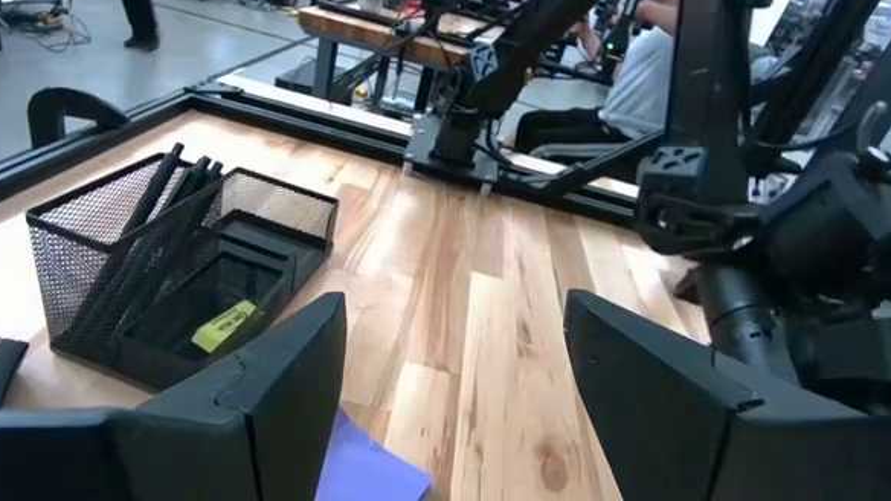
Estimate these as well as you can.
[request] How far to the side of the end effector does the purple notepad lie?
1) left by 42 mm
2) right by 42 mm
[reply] 1) left by 42 mm
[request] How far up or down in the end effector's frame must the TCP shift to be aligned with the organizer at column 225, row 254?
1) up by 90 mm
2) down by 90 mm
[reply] 2) down by 90 mm
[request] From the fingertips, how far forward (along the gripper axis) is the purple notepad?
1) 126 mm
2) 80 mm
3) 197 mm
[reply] 1) 126 mm
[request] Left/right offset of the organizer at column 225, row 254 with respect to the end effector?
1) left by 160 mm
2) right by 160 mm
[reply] 1) left by 160 mm
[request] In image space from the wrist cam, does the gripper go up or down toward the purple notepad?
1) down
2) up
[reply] 1) down
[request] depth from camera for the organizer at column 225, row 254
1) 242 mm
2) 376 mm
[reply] 2) 376 mm
